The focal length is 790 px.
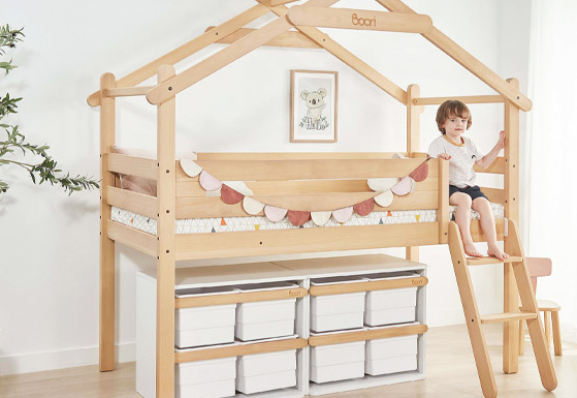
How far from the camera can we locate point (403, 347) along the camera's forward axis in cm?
372

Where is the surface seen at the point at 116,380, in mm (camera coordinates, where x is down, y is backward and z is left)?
(862, -3781, 817)

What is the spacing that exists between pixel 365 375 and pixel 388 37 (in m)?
2.05

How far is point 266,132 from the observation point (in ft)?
14.3

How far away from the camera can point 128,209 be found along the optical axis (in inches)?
140

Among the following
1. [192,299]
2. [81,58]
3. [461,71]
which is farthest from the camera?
[461,71]

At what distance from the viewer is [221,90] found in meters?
4.25

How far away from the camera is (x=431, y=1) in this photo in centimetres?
476

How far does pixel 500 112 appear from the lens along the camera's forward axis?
16.5 feet

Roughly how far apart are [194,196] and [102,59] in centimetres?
120

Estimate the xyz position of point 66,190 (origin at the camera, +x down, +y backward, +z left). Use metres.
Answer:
(-0.04, -3.89, 1.09)

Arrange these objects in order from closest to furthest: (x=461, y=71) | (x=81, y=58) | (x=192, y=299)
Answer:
(x=192, y=299)
(x=81, y=58)
(x=461, y=71)

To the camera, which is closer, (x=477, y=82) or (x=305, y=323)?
(x=305, y=323)

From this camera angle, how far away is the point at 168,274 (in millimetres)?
3126

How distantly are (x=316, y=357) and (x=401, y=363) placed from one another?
1.50 feet

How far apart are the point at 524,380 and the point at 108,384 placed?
1.97 m

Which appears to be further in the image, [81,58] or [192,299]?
[81,58]

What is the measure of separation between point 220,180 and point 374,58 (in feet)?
5.76

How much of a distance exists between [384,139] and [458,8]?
971 millimetres

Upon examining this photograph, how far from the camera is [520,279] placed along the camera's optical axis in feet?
12.1

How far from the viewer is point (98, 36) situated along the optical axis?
396cm

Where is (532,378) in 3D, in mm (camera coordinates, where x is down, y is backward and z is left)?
(863, -3760, -1170)

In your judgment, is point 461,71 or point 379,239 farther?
point 461,71
